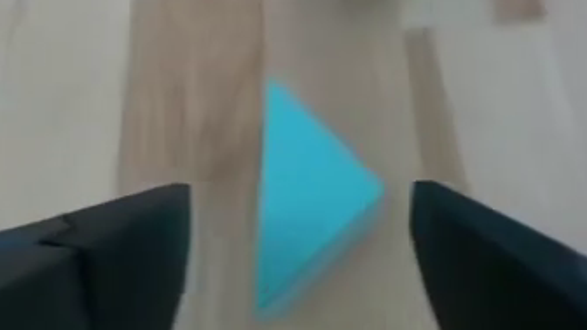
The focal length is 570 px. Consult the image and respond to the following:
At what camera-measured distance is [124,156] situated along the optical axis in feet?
0.552

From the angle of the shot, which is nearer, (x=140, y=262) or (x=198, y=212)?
(x=140, y=262)

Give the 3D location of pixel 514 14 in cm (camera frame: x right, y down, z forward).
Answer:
(6.8, -4.7, 17.7)

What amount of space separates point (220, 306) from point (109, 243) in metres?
0.082

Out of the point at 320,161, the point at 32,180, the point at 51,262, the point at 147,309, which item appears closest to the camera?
the point at 51,262

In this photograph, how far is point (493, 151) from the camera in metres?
0.163

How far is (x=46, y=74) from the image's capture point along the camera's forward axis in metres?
0.179

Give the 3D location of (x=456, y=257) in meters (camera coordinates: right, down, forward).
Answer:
(0.025, 0.014, 0.091)

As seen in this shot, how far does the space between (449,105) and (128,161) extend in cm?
9.6

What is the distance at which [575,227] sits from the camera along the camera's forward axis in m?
0.155

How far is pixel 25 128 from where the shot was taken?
173 mm

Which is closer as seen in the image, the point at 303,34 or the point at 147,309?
the point at 147,309

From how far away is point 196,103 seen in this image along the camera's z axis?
0.567 feet

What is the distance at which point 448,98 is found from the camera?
169 millimetres

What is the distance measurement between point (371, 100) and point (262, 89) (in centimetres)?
3.3

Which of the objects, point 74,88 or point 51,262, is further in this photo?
point 74,88

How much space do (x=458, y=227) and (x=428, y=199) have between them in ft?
0.041

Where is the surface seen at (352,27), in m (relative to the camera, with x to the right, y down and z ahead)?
(0.018, -0.044, 0.179)

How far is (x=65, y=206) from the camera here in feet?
0.538

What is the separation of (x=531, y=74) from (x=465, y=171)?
0.037m

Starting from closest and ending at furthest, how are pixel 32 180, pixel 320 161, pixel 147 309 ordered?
pixel 147 309 < pixel 320 161 < pixel 32 180

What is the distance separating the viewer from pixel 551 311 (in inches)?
2.70

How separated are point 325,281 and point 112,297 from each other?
0.302 ft
